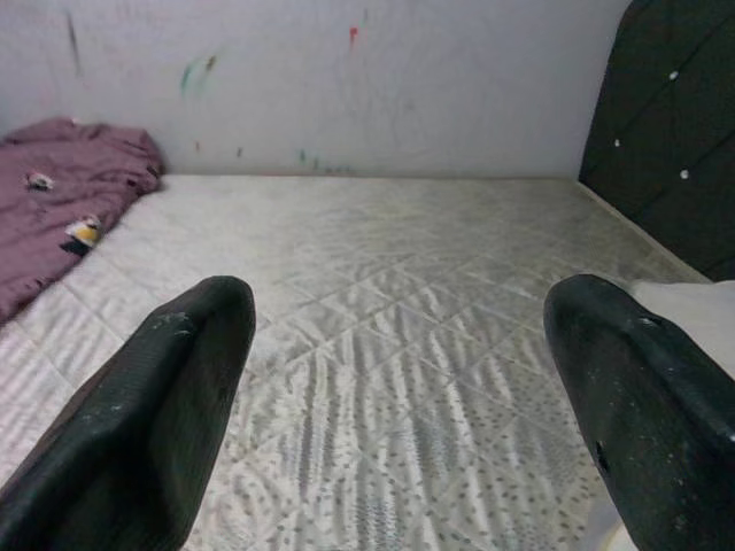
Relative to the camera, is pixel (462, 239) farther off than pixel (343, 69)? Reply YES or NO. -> NO
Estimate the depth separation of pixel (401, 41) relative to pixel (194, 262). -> 286 mm
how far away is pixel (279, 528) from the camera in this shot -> 479 mm
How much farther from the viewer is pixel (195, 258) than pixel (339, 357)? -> 238 mm
